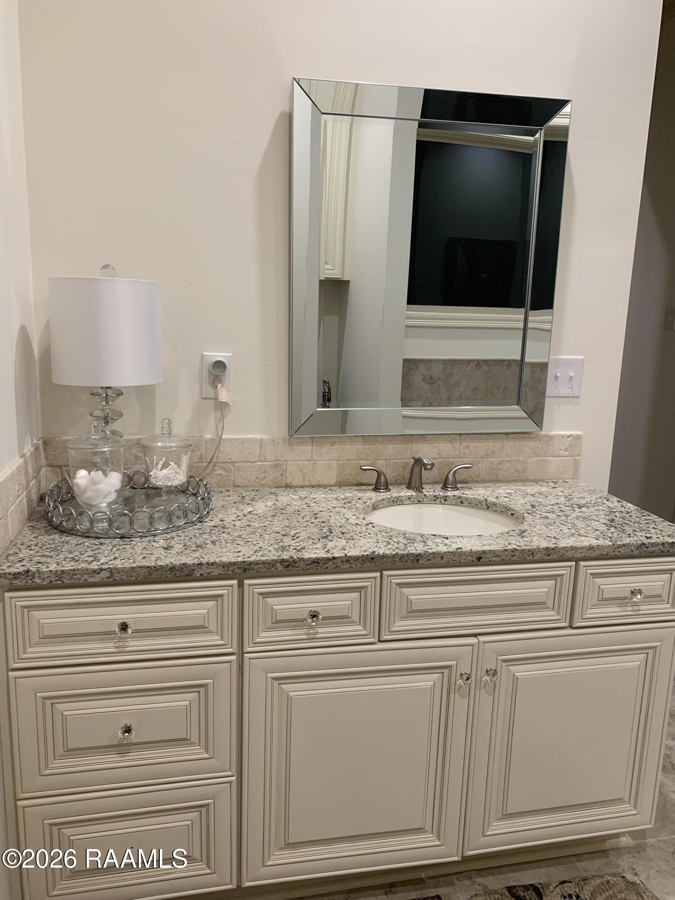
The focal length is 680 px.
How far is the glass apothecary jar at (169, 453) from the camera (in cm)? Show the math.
Endpoints: (165, 418), (165, 489)
Actual span ≈ 18.0 cm
Span in the image = 489 − 418 = 71 px
Depth = focal length × actual span ÷ span in the image = 680 × 18.0 ÷ 71 = 172.4 cm
